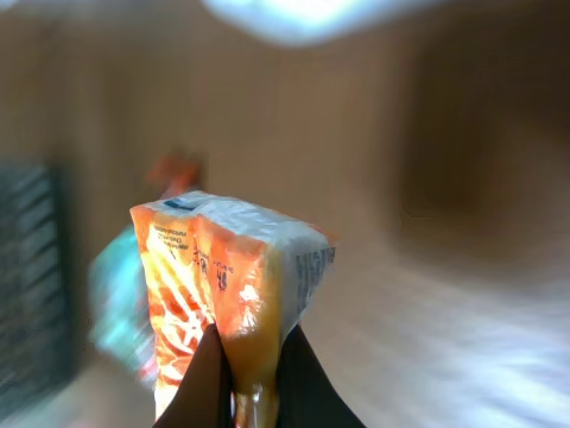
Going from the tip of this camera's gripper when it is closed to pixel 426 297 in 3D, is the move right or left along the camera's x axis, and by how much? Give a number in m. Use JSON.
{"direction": "right", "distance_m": 0.060}

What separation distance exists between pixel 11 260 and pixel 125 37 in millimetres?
316

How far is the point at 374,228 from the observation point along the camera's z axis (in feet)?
0.507

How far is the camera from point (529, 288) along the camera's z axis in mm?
116

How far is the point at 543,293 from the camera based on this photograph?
0.113 metres

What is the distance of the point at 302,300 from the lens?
7.9 centimetres

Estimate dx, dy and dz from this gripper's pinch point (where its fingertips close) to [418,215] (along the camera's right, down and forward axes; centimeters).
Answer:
(5.6, -3.4, 4.5)

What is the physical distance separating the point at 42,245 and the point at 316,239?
1.685 feet

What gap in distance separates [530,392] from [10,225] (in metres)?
0.529

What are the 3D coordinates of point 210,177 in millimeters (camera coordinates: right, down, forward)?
(-50, -24, 253)

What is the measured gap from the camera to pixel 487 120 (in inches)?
4.64

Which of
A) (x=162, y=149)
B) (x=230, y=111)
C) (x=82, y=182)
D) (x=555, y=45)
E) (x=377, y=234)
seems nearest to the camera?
(x=555, y=45)

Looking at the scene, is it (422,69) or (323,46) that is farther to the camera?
(323,46)

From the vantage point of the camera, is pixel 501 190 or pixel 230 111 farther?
pixel 230 111

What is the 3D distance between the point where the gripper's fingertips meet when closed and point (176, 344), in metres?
0.017

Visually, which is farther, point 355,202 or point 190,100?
point 190,100

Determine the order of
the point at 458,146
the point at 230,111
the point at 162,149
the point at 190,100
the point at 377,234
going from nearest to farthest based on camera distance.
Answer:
the point at 458,146
the point at 377,234
the point at 230,111
the point at 190,100
the point at 162,149

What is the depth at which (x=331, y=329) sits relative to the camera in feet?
0.596

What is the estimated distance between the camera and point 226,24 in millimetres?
215

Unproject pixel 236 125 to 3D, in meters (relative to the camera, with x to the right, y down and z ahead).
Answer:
(-0.028, -0.051, 0.221)

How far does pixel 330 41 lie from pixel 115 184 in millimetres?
360

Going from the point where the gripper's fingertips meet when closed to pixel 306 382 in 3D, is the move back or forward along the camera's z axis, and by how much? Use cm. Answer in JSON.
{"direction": "back", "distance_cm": 3.0}

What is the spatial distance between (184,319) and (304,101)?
0.386ft

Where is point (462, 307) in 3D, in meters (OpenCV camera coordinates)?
(0.057, 0.030, 0.132)

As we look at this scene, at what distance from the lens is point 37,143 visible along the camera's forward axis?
20.57 inches

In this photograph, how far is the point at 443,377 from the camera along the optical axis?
0.141 m

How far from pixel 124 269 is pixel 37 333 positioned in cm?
29.7
